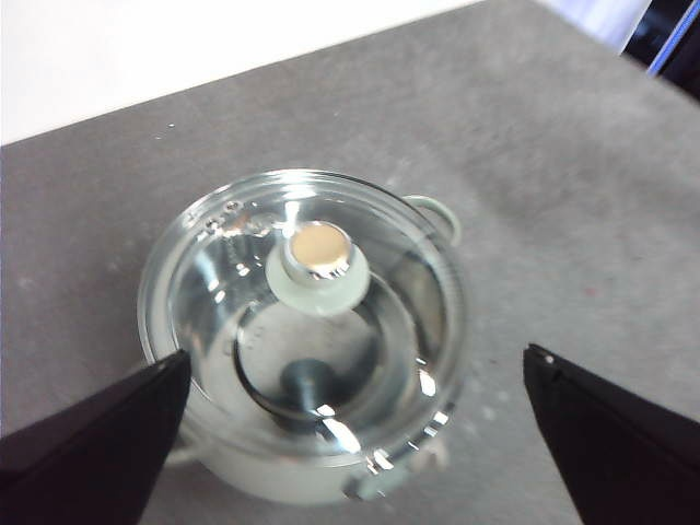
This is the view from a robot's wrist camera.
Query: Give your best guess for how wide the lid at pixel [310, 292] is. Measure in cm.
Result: 23.6 centimeters
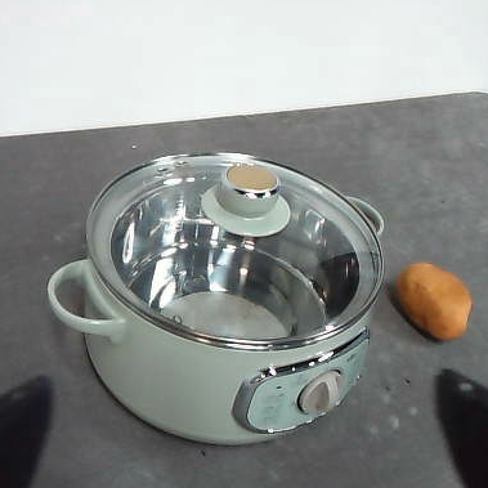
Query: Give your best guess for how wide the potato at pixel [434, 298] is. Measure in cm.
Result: 8.6 centimeters
